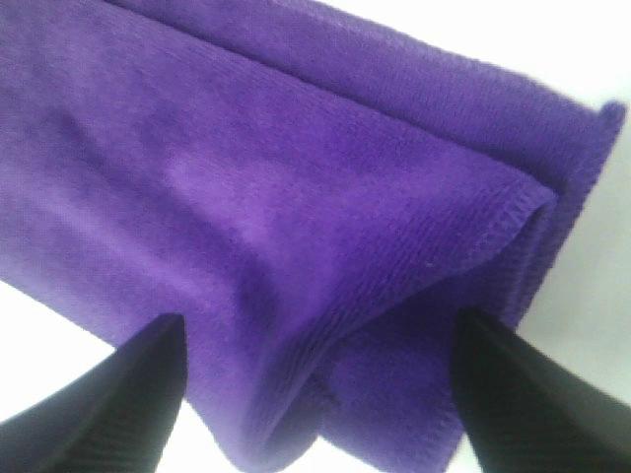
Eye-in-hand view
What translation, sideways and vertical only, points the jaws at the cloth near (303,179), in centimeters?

left by 0.3, then up by 3.4

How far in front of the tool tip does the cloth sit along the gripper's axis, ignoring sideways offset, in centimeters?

2.9

